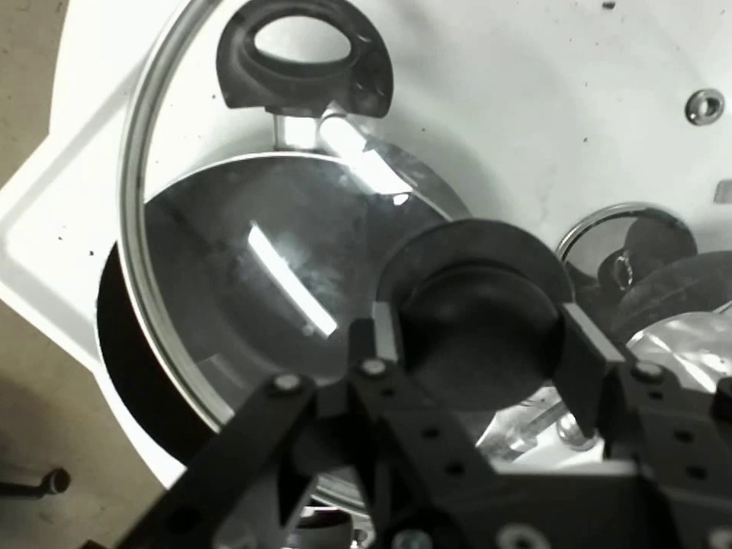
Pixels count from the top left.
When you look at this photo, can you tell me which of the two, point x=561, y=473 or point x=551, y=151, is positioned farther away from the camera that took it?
Point x=551, y=151
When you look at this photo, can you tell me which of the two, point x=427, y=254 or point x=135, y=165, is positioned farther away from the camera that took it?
Point x=135, y=165
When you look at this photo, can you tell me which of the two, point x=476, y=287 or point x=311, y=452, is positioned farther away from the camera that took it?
Point x=476, y=287
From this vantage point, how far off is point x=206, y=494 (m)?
0.089 metres
